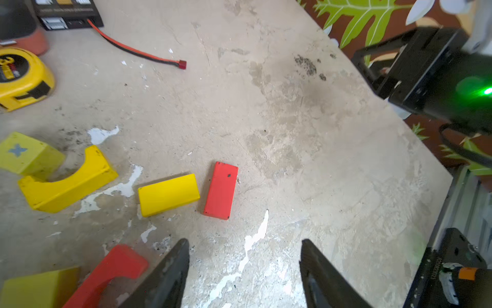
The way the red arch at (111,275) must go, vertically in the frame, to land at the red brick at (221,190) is up.
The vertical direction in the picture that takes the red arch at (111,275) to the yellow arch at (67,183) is up.
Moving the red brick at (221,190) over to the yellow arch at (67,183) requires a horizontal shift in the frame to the left.
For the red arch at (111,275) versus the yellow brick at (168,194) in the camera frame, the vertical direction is down.
